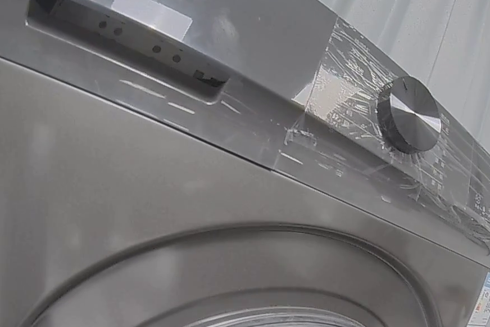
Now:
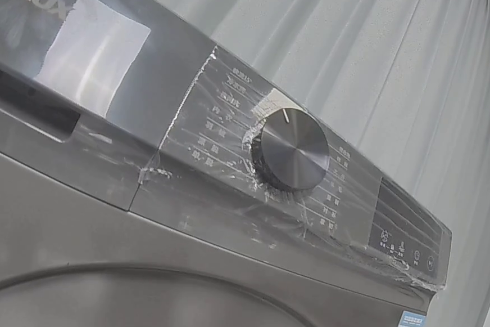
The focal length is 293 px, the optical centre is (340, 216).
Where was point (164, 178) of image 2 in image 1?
[306, 139]
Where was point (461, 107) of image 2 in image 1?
out of view
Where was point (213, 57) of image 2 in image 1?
[337, 27]
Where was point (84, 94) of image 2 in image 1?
[234, 57]
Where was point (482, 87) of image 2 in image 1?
out of view
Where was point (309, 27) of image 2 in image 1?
[360, 3]
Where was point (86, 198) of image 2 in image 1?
[233, 159]
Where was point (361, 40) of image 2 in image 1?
[411, 14]
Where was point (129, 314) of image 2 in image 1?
[263, 274]
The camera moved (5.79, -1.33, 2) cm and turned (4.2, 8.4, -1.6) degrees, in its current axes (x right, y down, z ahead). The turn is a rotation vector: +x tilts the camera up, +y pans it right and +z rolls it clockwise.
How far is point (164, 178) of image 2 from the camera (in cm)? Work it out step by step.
Match in image 1: (306, 139)
Lens distortion: too large to triangulate
Estimated depth ≈ 15.7 cm
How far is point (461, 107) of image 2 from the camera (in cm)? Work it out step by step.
Match in image 1: out of view, so can't triangulate
Estimated depth ≈ 143.0 cm
